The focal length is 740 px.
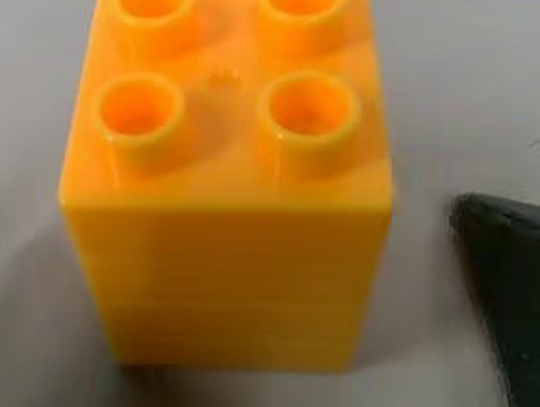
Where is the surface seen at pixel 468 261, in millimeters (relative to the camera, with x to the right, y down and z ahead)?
(27, 8, 105)

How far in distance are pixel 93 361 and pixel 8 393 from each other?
0.039 ft

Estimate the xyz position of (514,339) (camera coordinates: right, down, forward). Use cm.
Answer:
(2.8, 1.6, 9.1)

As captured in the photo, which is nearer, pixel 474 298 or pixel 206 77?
pixel 206 77

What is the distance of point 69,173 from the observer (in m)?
0.071

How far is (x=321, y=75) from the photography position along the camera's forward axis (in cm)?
7.3

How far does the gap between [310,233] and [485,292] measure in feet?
0.125

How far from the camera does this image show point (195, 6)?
0.081 metres

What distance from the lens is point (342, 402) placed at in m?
0.095

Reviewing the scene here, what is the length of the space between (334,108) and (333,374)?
0.039 meters

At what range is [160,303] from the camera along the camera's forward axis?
0.268ft

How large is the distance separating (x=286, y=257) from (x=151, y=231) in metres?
0.014

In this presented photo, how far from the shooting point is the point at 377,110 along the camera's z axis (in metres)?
0.077

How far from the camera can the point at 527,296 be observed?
8.8cm

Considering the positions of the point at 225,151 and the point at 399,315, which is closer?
the point at 225,151

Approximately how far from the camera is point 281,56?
0.265 feet

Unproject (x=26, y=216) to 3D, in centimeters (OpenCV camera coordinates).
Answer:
(-3.6, 0.2, 10.5)

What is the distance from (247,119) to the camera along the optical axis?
7.5 cm

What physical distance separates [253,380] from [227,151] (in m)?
0.037

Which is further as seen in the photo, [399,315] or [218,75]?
[399,315]

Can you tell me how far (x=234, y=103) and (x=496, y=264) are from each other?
41 mm
